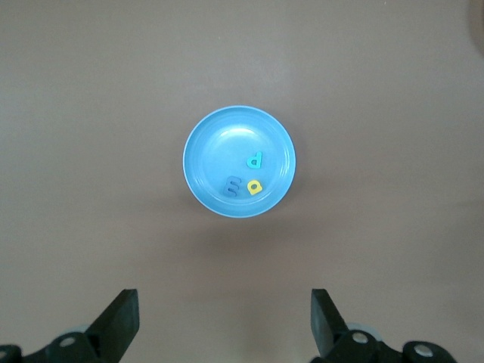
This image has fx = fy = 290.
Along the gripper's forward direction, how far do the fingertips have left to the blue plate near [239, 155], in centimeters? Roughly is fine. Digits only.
38

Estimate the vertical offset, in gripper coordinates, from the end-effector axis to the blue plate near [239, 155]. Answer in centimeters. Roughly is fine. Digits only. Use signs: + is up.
8

